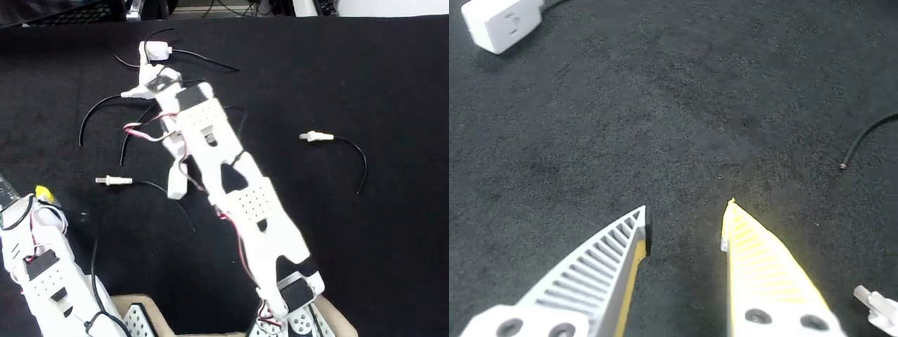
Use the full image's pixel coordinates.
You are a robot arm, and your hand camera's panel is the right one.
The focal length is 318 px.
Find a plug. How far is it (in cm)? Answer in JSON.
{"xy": [877, 305], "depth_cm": 14.6}
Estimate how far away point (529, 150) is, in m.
0.19
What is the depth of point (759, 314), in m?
0.08
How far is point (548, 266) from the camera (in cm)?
15.8
